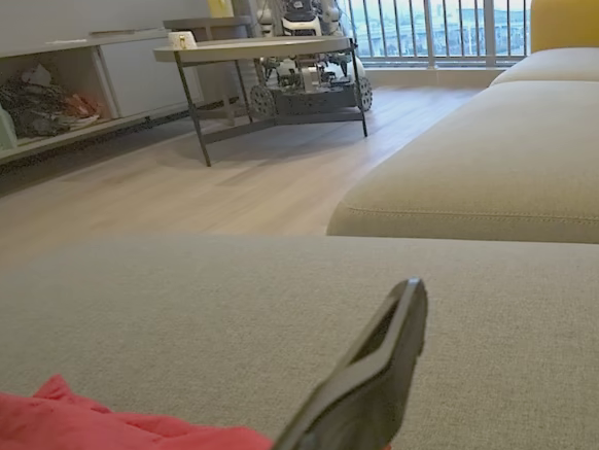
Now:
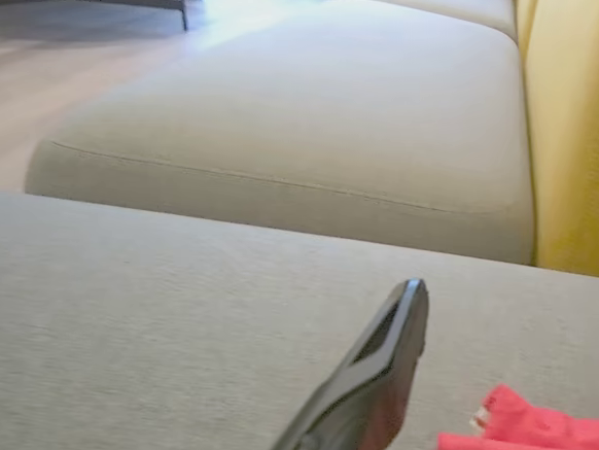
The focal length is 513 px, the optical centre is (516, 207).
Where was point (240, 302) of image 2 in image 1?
[542, 273]
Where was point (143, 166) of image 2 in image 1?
[410, 216]
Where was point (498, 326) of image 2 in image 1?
out of view
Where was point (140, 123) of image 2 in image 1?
[402, 186]
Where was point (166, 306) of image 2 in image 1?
[496, 278]
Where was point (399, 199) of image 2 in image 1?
out of view
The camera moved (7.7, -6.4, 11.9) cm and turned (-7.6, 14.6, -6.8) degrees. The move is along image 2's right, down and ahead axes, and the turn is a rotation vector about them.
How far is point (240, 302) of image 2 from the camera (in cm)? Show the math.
Same point in image 1: (542, 273)
Lens distortion: small
Corrected for the turn = (542, 273) rotated by (7.6, -14.6, 6.8) degrees = (406, 200)
Shift in x = 406 − 240 = 166 px
Pixels from centre = 406 − 516 = -110 px
Depth = (focal length × move right − pixels from centre × move ahead) / shift = (513 × 7.7 − (-110) × 11.9) / 166 = (3950.1 − (-1309)) / 166 = 5259.1 / 166 = 31.7 cm
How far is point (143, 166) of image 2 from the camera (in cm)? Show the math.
Same point in image 1: (410, 216)
Lens distortion: too large to triangulate
Depth ≈ 54.3 cm
